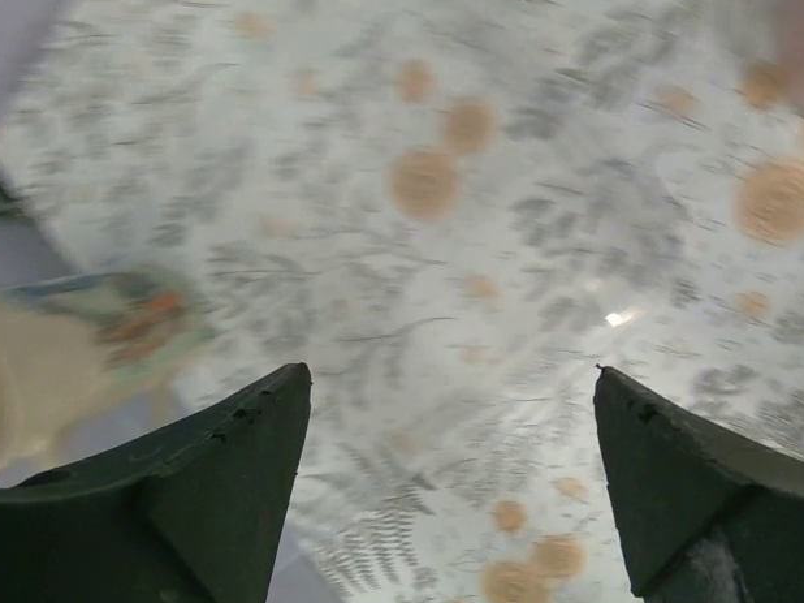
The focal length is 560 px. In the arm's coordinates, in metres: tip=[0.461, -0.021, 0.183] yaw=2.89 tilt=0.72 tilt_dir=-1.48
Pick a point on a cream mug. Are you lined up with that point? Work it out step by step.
Cream mug: at (30, 354)
Spot straight below the gripper: (542, 281)
Gap right in the image ~ -0.229 m
Gap up in the image ~ -0.028 m
Image right, in the arm's axes = (cos(yaw), sin(yaw)) = (cos(2.89), sin(2.89)) = (-0.969, 0.249)
Image up, in the arm's axes = (-sin(yaw), cos(yaw)) = (-0.249, -0.969)
Move = gap right * image right + gap up * image up = -0.229 * (-0.969, 0.249) + (-0.028) * (-0.249, -0.969) = (0.229, -0.030) m
Target = tip + move = (0.461, -0.021) + (0.229, -0.030) = (0.690, -0.051) m
Length of the move = sqrt(0.229**2 + (-0.030)**2) = 0.231 m
Lined up (within 0.02 m)? 0.231 >= 0.02, so no
